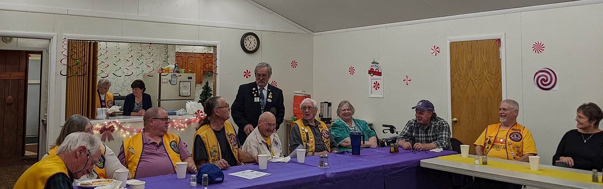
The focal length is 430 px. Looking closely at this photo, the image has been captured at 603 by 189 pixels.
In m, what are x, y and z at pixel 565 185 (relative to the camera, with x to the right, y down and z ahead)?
(1.60, 0.55, 2.60)

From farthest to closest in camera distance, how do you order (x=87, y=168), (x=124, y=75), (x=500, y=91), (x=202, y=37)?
(x=124, y=75), (x=202, y=37), (x=500, y=91), (x=87, y=168)

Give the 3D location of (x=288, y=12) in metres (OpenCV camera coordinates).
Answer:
(-0.18, -1.18, 6.13)

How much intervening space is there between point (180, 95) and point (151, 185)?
457 cm

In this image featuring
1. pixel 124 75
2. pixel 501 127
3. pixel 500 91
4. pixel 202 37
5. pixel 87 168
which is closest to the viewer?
pixel 87 168

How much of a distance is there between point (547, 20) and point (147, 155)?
401cm

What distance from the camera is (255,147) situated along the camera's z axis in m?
3.46

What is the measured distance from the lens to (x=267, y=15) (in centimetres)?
622

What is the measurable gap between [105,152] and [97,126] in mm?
2301

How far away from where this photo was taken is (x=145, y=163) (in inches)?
118

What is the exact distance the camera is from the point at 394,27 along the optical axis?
5.57m

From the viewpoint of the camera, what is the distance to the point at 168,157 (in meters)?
3.10

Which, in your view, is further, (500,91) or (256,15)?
(256,15)

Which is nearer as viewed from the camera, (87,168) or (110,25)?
(87,168)

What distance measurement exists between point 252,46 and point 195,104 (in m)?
1.12

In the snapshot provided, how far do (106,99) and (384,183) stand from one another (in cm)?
414

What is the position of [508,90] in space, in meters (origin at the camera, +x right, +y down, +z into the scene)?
(2.25, -0.04, 4.63)

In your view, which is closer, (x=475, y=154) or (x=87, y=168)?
(x=87, y=168)

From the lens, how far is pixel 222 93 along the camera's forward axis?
19.1ft

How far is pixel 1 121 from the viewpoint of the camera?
749 centimetres

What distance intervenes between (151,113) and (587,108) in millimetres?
3528

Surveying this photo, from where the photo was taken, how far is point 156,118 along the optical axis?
309 cm

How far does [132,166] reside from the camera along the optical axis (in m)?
2.97
